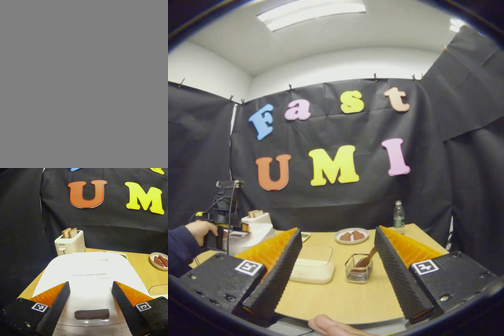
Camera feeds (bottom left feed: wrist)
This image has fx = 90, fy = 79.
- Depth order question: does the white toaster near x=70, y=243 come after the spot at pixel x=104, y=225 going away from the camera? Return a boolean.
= false
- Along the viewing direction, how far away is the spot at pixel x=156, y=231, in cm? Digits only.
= 53.5
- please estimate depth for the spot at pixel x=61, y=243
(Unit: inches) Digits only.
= 17.4
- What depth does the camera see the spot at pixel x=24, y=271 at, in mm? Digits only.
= 661
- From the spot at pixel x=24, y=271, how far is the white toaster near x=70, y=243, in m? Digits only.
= 0.588
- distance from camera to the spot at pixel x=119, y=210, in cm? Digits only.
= 56.4
